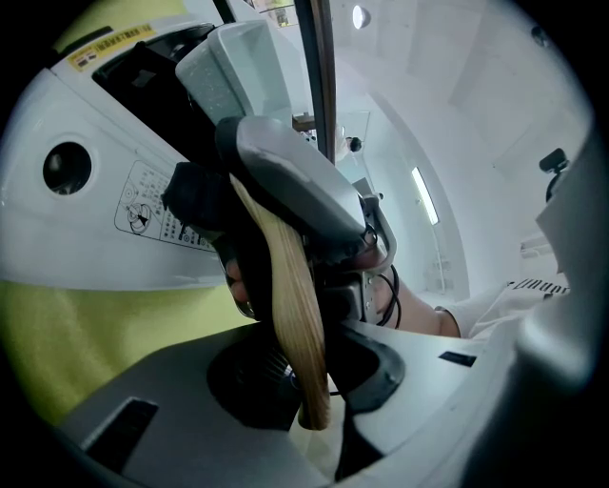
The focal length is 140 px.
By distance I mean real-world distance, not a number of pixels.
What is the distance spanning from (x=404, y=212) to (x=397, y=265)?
1306 millimetres

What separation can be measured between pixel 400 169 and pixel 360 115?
1.70 m

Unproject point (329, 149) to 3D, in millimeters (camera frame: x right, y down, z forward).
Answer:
(107, -418, 561)

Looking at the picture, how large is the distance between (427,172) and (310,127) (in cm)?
164.8

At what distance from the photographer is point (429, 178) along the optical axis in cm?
123.0

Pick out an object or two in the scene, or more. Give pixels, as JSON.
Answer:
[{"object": "wooden handle", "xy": [290, 285]}]

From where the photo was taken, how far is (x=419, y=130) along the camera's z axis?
1.25 meters

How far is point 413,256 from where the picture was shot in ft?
9.30

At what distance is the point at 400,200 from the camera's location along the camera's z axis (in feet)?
10.15

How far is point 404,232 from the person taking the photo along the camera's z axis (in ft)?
9.73

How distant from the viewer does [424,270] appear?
2.71 metres

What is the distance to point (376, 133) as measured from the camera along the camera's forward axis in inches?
116.26

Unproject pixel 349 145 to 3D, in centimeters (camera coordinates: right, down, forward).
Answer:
(67.0, -149.1, 186.8)

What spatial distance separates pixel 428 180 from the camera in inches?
49.34
